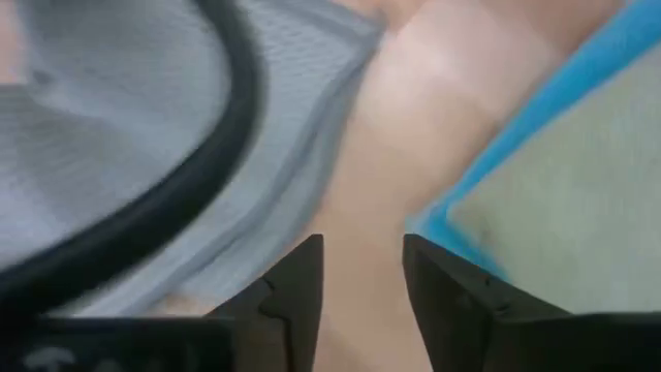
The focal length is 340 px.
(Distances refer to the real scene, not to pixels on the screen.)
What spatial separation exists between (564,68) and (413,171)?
0.260 feet

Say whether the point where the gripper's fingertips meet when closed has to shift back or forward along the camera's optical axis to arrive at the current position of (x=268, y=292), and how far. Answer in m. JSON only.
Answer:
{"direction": "back", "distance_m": 0.043}

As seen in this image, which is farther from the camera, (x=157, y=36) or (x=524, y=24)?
(x=157, y=36)

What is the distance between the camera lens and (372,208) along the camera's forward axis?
6.90 inches

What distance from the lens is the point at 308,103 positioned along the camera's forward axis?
18.0cm

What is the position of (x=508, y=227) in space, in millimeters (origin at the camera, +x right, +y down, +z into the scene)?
(63, 14, 119)

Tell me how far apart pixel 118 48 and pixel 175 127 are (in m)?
0.06

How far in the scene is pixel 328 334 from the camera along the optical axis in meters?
0.18

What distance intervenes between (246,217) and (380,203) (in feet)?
0.24

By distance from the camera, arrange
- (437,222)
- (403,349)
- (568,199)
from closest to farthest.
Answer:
(568,199), (437,222), (403,349)

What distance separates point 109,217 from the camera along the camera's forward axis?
19.0 cm

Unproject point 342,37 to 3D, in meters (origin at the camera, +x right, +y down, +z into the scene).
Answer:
(0.006, -0.079, 0.176)

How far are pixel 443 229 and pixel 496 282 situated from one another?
7.7 cm

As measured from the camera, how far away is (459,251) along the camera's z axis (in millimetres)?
140

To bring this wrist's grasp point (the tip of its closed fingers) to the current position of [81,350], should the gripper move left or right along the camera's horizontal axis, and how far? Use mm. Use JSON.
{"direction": "left", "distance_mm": 38}

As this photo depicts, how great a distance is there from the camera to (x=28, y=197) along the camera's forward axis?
197 millimetres

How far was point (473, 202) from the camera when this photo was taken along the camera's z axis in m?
0.13

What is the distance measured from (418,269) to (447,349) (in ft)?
0.07

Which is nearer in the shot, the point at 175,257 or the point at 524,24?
the point at 524,24

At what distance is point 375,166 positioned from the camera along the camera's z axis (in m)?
0.17

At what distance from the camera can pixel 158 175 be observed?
190mm

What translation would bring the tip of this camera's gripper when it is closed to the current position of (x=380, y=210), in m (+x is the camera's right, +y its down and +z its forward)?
(0.015, -0.007, 0.066)

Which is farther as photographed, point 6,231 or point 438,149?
point 6,231

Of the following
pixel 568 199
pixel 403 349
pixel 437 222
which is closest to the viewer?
pixel 568 199

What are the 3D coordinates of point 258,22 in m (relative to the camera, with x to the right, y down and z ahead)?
(-0.040, -0.091, 0.182)

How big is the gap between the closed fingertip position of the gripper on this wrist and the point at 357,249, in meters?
0.07

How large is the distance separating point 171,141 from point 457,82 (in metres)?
0.16
